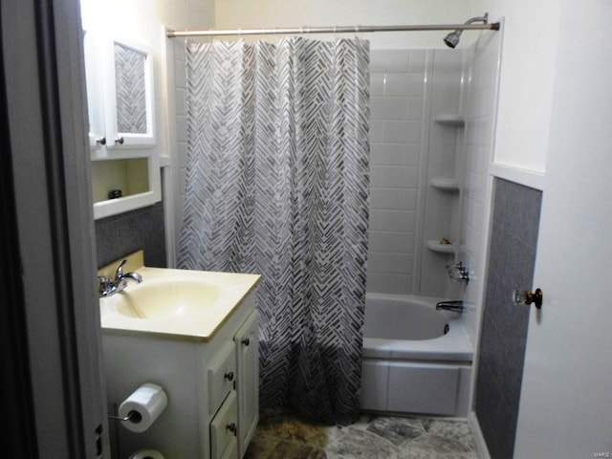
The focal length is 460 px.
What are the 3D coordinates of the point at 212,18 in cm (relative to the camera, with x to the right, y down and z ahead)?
(-56, -127, 277)

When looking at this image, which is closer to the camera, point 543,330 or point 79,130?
point 79,130

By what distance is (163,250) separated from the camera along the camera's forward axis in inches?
87.1

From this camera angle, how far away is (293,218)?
214 centimetres

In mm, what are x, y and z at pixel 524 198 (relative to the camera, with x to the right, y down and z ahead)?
(735, -104, 1544)

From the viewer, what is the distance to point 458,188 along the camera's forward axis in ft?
8.97

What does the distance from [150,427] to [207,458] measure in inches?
7.8

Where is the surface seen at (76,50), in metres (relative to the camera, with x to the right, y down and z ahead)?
(-0.26, -0.20, 0.52)

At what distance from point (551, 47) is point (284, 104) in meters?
1.08

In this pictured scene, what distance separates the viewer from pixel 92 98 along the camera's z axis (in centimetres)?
157

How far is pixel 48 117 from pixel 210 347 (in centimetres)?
105

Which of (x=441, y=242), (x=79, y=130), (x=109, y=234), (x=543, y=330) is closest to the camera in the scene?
(x=79, y=130)

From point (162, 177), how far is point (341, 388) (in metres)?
1.32

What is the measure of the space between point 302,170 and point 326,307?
25.8 inches

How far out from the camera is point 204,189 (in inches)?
86.9

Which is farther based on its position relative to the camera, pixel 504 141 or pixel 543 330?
pixel 504 141

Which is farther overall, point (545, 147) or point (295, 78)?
point (295, 78)

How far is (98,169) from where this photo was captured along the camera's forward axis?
1.71 metres

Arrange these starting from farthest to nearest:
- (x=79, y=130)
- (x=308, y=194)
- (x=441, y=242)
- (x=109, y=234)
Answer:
(x=441, y=242)
(x=308, y=194)
(x=109, y=234)
(x=79, y=130)

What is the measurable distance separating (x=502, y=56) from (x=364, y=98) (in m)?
0.59

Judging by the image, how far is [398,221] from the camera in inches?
114

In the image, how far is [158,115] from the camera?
2.05 metres

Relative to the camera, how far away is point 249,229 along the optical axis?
2213 millimetres
